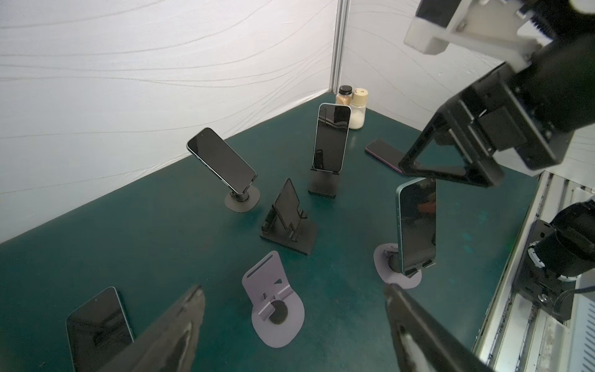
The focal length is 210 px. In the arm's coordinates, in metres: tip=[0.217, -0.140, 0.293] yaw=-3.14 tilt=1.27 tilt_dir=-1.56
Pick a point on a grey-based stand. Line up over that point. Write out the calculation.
Grey-based stand: pixel (240, 203)
Spot straight below the gripper: below the image
Offset right in the image ≈ -0.128 m
Offset up in the image ≈ 0.292 m
Image right, in the arm's axes = (cos(yaw), sin(yaw)) = (cos(-3.14), sin(-3.14)) = (-1.000, -0.002)
Image up, in the arm's axes = (-sin(yaw), cos(yaw)) = (0.002, -1.000)
Move = offset right * image right + offset up * image up = -0.128 * (-1.000, -0.002) + 0.292 * (0.002, -1.000) = (0.129, -0.292) m
New position = tip + move = (0.217, -0.140) + (0.129, -0.292) = (0.346, -0.432) m
Length of the move = sqrt(0.129^2 + (-0.292)^2) = 0.319 m
Already lined up (within 0.02 m)? 0.319 >= 0.02, so no
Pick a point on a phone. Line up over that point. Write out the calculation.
Phone: pixel (98, 327)
Spot straight below the gripper: below the image
Offset right in the image ≈ -0.315 m
Offset up in the image ≈ 0.056 m
Image right, in the arm's axes = (cos(yaw), sin(yaw)) = (cos(-3.14), sin(-3.14)) = (-1.000, -0.002)
Image up, in the arm's axes = (-sin(yaw), cos(yaw)) = (0.002, -1.000)
Move = offset right * image right + offset up * image up = -0.315 * (-1.000, -0.002) + 0.056 * (0.002, -1.000) = (0.315, -0.055) m
New position = tip + move = (0.217, -0.140) + (0.315, -0.055) = (0.532, -0.195) m
Length of the move = sqrt(0.315^2 + (-0.055)^2) = 0.320 m
Already lined up (within 0.02 m)? 0.320 >= 0.02, so no
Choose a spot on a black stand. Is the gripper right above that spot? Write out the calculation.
Black stand: pixel (323, 186)
Spot straight below the gripper: below the image
Offset right in the image ≈ 0.077 m
Offset up in the image ≈ 0.335 m
Image right, in the arm's axes = (cos(yaw), sin(yaw)) = (cos(-3.14), sin(-3.14)) = (-1.000, -0.002)
Image up, in the arm's axes = (-sin(yaw), cos(yaw)) = (0.002, -1.000)
Move = offset right * image right + offset up * image up = 0.077 * (-1.000, -0.002) + 0.335 * (0.002, -1.000) = (-0.076, -0.335) m
New position = tip + move = (0.217, -0.140) + (-0.076, -0.335) = (0.141, -0.475) m
Length of the move = sqrt((-0.076)^2 + (-0.335)^2) = 0.344 m
Lined up (within 0.02 m)? 0.344 >= 0.02, so no
